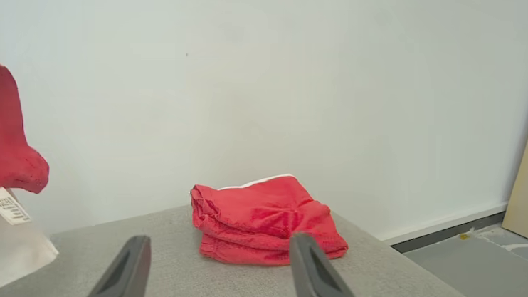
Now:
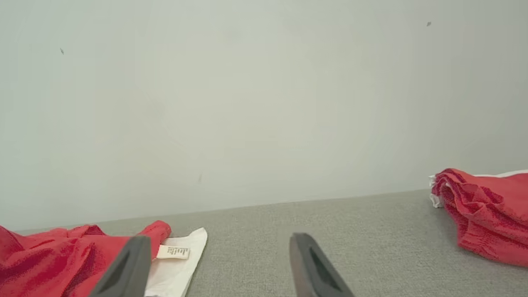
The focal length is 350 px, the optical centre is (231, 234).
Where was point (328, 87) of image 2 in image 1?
[100, 109]
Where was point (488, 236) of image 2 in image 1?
[217, 243]
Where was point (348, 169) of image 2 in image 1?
[137, 186]
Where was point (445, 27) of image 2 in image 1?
[199, 55]
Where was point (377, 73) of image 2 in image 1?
[146, 95]
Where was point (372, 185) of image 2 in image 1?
[163, 200]
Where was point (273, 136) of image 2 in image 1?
[51, 159]
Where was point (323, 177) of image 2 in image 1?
[114, 197]
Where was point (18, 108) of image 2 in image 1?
out of view
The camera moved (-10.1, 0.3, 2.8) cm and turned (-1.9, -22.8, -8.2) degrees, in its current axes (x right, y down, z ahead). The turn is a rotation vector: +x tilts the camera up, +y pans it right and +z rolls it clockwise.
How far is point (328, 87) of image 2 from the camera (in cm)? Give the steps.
Match in image 1: (100, 109)
Lens distortion: small
Without the rotation = (100, 109) rotated by (1.9, 22.8, 8.2) degrees = (263, 96)
Shift in x = 263 - 328 = -65 px
Pixels from centre = 263 - 231 = 32 px
Depth = (focal length × move right - pixels from centre × move ahead) / shift = (350 × (-10.1) - 32 × 2.8) / (-65) = (-3535 - 89.6) / (-65) = -3624.6 / (-65) = 55.8 cm
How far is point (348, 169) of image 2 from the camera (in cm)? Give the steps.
Match in image 1: (137, 186)
Lens distortion: small
Without the rotation = (137, 186) rotated by (1.9, 22.8, 8.2) degrees = (287, 172)
Shift in x = 287 - 348 = -61 px
Pixels from centre = 287 - 231 = 56 px
Depth = (focal length × move right - pixels from centre × move ahead) / shift = (350 × (-10.1) - 56 × 2.8) / (-61) = (-3535 - 156.8) / (-61) = -3691.8 / (-61) = 60.5 cm
